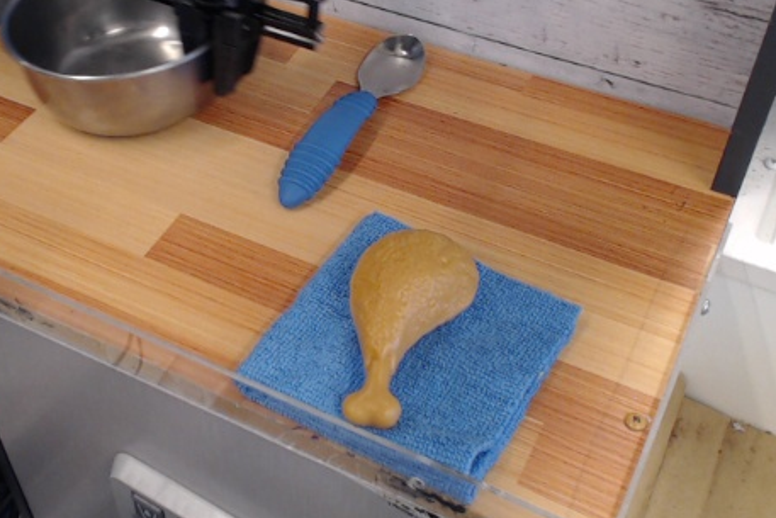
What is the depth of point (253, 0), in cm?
48.0
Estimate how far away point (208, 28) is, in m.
0.501
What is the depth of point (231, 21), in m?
0.481
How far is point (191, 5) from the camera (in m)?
0.485
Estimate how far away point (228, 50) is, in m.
0.493
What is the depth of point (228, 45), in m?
0.491
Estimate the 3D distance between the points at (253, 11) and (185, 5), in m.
0.033
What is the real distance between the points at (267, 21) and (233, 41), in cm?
1.9
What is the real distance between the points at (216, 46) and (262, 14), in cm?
4.3
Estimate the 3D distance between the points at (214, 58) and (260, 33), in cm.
3.5
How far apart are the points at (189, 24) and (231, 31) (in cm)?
2.3
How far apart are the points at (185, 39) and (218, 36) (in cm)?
2.2
